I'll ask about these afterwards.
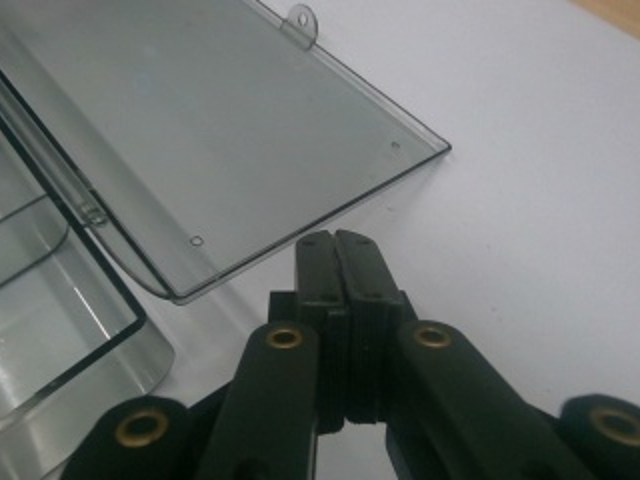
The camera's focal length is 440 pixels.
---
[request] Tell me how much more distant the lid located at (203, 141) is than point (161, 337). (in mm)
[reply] Around 40 millimetres deeper.
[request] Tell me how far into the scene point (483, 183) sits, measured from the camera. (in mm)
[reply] The camera is 174 millimetres from point (483, 183).
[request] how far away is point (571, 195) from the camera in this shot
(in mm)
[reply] 175 millimetres.
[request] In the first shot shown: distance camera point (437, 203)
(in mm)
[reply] 167 millimetres or so.
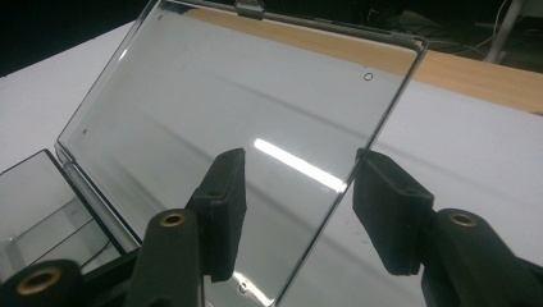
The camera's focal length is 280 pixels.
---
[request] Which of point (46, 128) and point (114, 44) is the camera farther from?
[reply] Point (114, 44) is further.
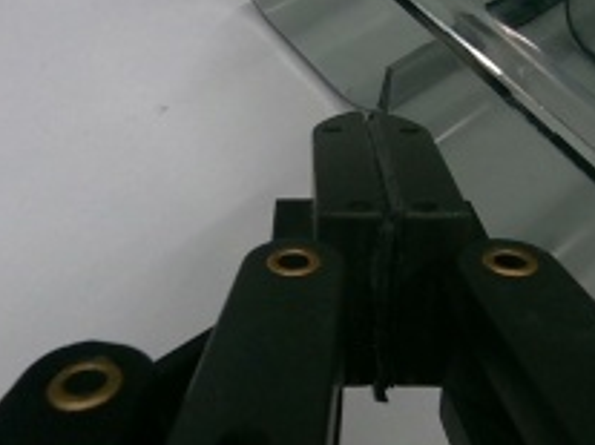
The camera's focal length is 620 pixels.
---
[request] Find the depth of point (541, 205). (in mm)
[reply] Somewhere near 139 millimetres.
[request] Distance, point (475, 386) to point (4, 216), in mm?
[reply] It comes to 114 millimetres.
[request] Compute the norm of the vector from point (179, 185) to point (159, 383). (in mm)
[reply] Around 87 millimetres.
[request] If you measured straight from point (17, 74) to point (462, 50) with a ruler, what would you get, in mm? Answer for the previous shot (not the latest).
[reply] I get 1780 millimetres.
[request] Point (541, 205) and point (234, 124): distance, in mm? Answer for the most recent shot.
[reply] Straight line: 76 millimetres.
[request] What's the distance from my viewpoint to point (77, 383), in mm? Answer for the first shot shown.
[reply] About 119 millimetres.
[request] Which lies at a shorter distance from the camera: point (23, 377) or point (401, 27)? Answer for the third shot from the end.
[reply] Point (23, 377) is nearer.
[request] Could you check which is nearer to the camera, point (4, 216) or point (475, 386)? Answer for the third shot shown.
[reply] Going with point (475, 386).
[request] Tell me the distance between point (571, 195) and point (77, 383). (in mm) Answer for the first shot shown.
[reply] About 185 millimetres apart.
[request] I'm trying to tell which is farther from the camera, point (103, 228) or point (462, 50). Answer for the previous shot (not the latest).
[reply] Point (462, 50) lies farther out.
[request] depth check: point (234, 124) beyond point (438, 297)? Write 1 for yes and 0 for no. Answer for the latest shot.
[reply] 1
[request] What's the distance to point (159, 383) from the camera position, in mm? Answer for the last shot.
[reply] The depth is 66 millimetres.
